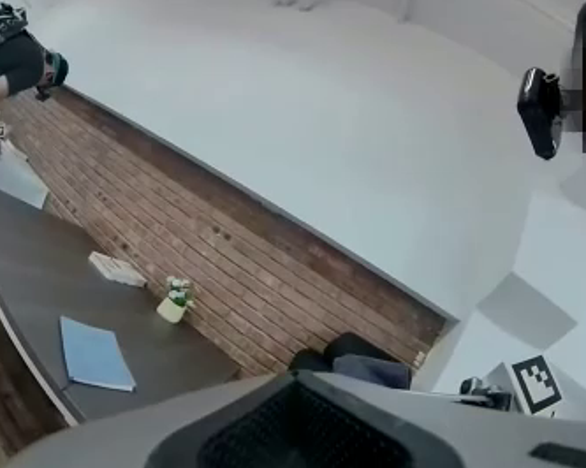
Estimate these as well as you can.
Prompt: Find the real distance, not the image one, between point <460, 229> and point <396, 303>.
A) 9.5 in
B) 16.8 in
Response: B)

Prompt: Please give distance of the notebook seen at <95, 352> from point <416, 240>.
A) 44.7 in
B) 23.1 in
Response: A)

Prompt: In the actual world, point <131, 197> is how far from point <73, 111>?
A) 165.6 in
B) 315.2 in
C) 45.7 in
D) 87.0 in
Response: C)

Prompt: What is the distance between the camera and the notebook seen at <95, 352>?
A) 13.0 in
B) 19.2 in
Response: B)

